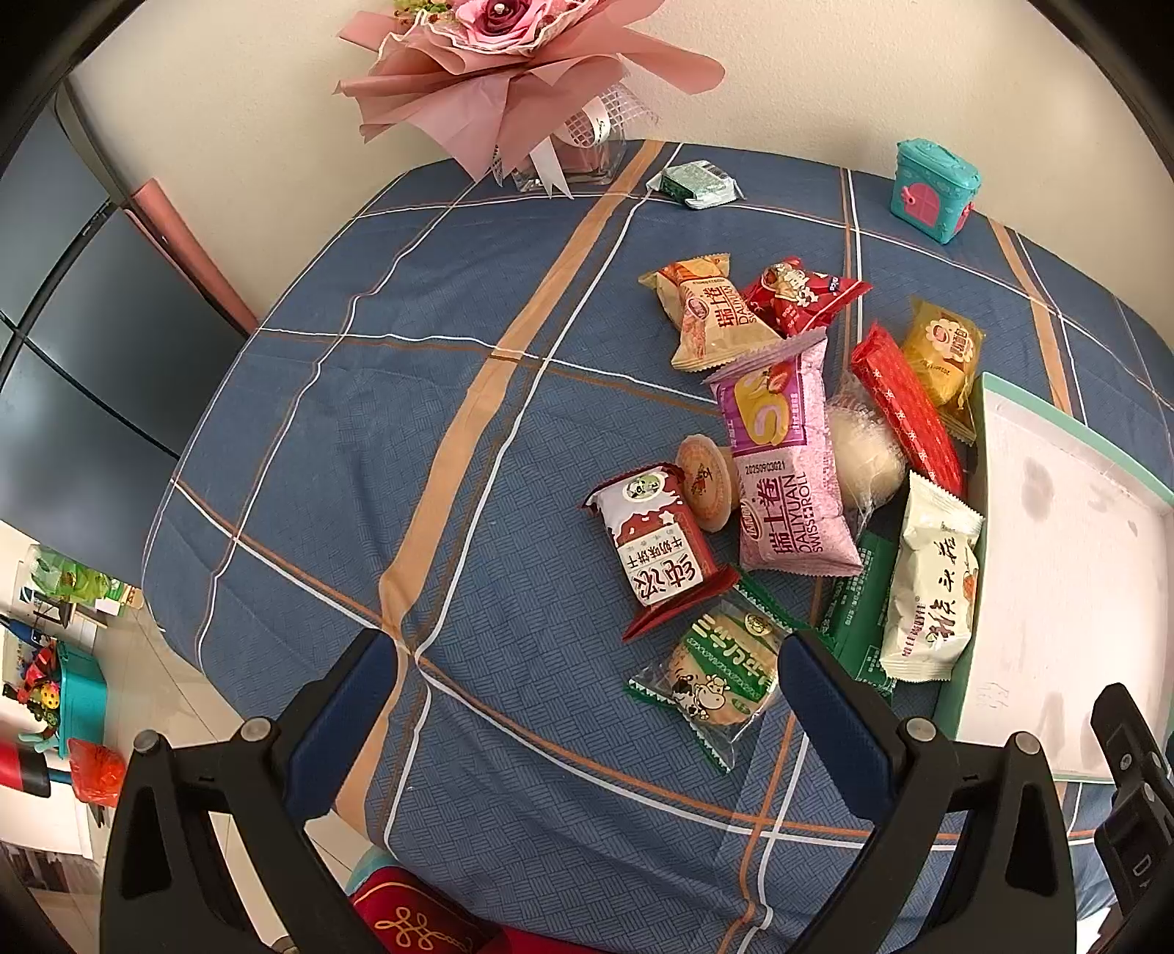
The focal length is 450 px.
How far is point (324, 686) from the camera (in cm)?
7.5
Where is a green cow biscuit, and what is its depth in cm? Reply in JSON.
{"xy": [716, 672], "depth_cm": 17.9}
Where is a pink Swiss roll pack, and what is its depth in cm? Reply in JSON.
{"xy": [789, 470], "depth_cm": 16.5}
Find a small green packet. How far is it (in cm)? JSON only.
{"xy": [698, 184], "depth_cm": 31.7}
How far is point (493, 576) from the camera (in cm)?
23.9
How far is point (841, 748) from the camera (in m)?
0.069
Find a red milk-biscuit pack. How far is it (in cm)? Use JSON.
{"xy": [657, 551], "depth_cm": 20.4}
